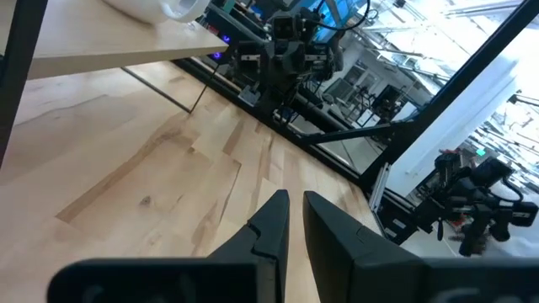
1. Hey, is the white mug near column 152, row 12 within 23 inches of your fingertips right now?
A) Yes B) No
A
